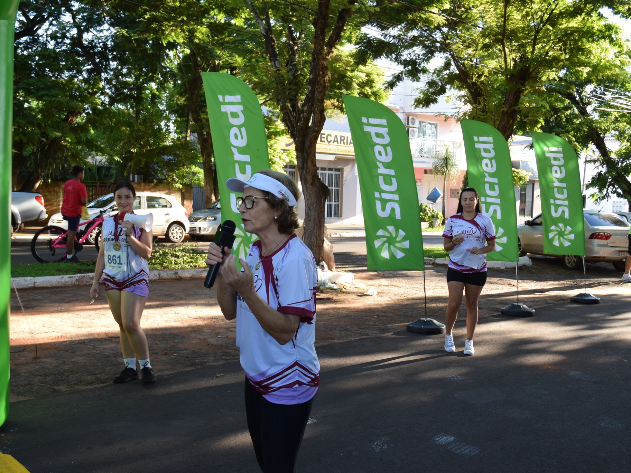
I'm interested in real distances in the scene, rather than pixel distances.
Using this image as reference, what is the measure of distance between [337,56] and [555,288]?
7260mm

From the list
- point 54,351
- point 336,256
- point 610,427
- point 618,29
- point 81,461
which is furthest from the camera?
point 336,256

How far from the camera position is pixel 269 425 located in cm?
254

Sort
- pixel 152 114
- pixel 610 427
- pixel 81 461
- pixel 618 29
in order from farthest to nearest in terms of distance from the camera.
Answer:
pixel 152 114
pixel 618 29
pixel 610 427
pixel 81 461

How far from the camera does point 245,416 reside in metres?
4.70

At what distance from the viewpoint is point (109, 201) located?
18.8 metres

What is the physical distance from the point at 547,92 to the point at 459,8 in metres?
3.46

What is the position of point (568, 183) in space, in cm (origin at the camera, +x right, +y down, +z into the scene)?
(463, -96, 1084)

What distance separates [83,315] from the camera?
8.18 metres

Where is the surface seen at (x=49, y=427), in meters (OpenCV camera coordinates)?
(-1.94, 1.40, 4.33)

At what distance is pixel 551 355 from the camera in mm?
6820

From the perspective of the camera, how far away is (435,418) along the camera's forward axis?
470 centimetres

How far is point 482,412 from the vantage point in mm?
4854

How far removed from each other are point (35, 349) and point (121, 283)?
6.78 feet

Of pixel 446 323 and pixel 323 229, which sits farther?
pixel 323 229

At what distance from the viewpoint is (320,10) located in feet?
33.8

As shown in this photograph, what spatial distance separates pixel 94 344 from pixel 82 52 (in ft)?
38.9

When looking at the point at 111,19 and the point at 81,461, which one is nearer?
the point at 81,461

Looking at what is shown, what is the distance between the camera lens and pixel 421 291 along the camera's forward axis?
11481 millimetres

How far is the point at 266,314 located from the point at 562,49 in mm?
13922

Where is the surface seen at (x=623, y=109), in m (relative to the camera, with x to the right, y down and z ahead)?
(11.86, -4.89, 22.78)

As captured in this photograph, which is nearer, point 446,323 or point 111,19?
point 446,323

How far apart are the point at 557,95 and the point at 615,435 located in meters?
14.3
